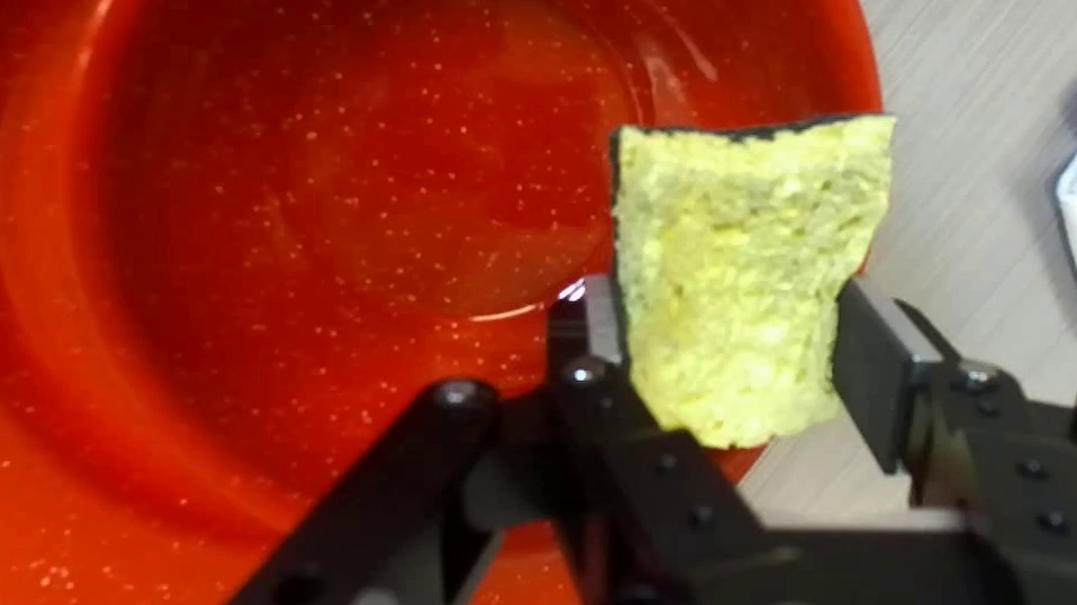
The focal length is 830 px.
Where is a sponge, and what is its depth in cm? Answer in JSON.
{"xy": [751, 269], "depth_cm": 15.5}
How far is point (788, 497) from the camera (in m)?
0.280
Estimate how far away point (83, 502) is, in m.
0.201
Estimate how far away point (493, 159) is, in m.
0.216
